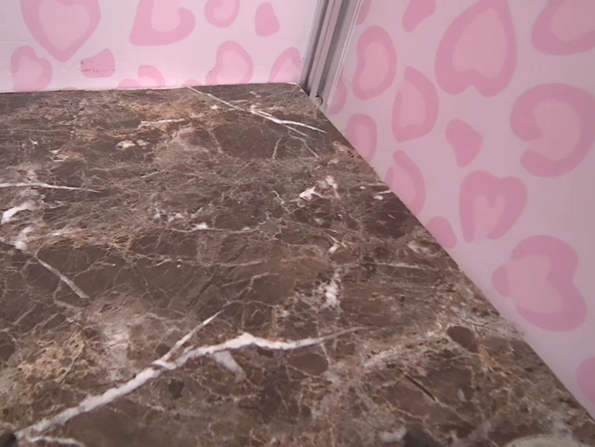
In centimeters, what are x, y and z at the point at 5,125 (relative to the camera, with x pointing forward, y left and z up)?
(28.8, 25.3, 7.9)

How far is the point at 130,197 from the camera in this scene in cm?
27.0

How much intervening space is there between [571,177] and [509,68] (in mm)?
86

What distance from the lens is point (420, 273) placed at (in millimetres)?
294

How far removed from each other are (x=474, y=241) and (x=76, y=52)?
418 millimetres

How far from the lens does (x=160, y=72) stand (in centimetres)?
42.1

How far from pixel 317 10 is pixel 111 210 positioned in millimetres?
340

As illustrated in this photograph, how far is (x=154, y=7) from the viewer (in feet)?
1.236

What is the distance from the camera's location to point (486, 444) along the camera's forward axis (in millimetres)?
219

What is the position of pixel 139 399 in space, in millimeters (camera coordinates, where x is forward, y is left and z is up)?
(179, 77, -79)

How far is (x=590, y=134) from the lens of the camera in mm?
296

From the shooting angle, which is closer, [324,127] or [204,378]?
[204,378]

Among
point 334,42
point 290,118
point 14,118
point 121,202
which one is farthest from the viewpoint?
point 334,42

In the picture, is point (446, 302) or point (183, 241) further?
point (446, 302)

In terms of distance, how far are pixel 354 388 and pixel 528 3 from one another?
27.8cm

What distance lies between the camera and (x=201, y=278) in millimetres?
238

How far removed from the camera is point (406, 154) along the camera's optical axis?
42.9 cm

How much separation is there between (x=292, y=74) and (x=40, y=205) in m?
0.356

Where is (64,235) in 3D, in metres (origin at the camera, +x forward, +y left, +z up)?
(0.230, 0.153, -0.008)

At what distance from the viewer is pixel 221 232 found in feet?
0.887

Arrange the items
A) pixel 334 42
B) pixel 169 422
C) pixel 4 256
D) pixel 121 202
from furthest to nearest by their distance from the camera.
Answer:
pixel 334 42, pixel 121 202, pixel 4 256, pixel 169 422

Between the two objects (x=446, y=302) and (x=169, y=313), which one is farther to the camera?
(x=446, y=302)

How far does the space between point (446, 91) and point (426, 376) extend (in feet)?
0.793
